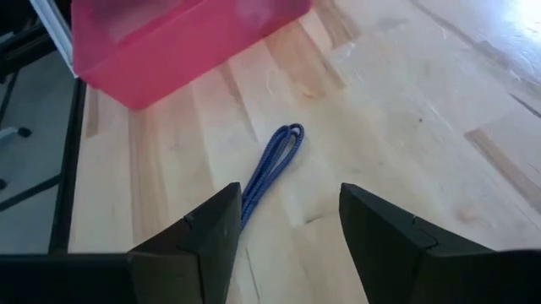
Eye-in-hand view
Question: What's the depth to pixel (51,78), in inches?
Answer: Its depth is about 88.8 inches.

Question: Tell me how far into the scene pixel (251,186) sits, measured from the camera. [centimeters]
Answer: The depth is 20.2 centimeters.

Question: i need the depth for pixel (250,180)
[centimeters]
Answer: Roughly 20.4 centimeters.

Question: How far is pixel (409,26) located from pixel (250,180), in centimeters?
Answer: Roughly 19.7 centimeters.

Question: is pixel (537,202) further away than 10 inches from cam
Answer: no

